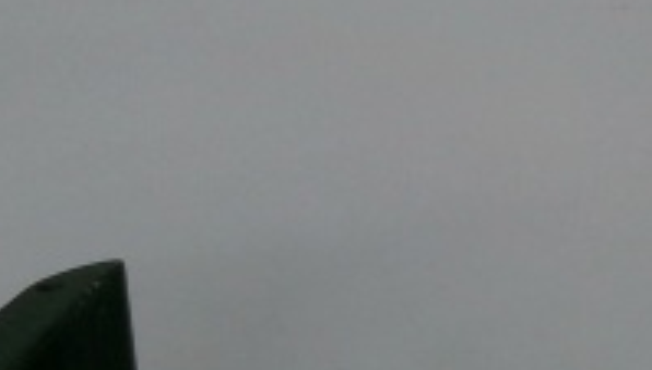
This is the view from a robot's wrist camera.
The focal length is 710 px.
Compare the depth of the point at [67, 338] and the point at [450, 309]. Which is farther? Answer in a sentence. -> Of the pair the point at [67, 338] and the point at [450, 309], the one farther out is the point at [450, 309].
I need the actual distance from the point at [499, 332] to the point at [67, 338], not the on-screen one. Answer in a sentence. -> The vector from the point at [499, 332] to the point at [67, 338] has a length of 13.7 cm.
Give the depth of the point at [647, 204] relative to the camera. Answer in a sentence. -> The z-distance from the camera to the point at [647, 204] is 23.2 cm.
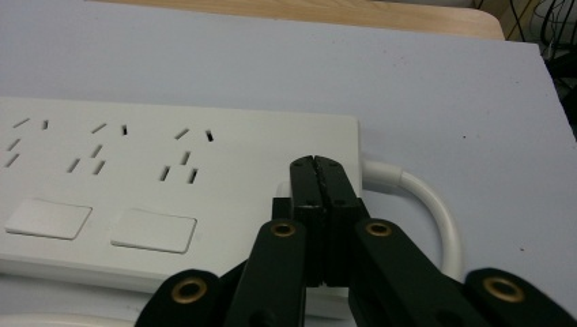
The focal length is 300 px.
Compare the depth of the point at [85, 119] and the point at [403, 14]. Which is farther? Answer in a sentence. -> Of the pair the point at [85, 119] and the point at [403, 14], the one farther out is the point at [403, 14].
I need the actual distance from the point at [508, 267] to the point at [403, 14], not the on-screen one. Answer in a sentence. -> The vector from the point at [508, 267] to the point at [403, 14] has a length of 25.4 cm.
Give the depth of the point at [323, 126] relative to the camera. Answer in a sentence. -> The z-distance from the camera to the point at [323, 126] is 14.1 cm.
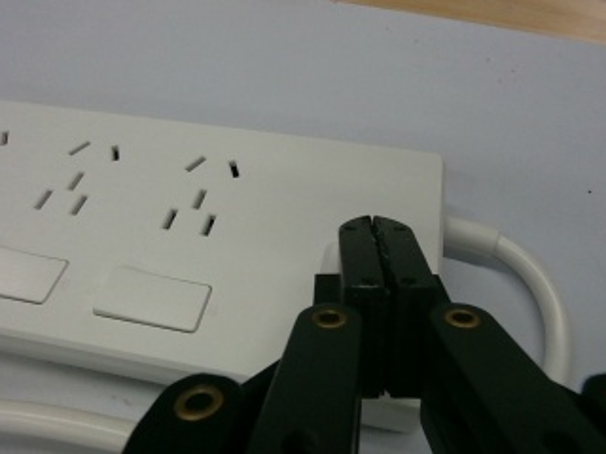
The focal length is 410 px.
Compare the depth of the point at [396, 256] and the point at [158, 227]. Which is farther? Answer in a sentence. -> Of the pair the point at [396, 256] and the point at [158, 227], the one farther out is the point at [158, 227].
I need the actual distance from the point at [59, 434] to the point at [328, 254], not the on-screen one. Answer in a sentence. -> The vector from the point at [59, 434] to the point at [328, 254] has a length of 7.7 cm.
Give the depth of the point at [483, 288] relative to the camera. Answer in a sentence. -> The z-distance from the camera to the point at [483, 288] is 13.6 cm.
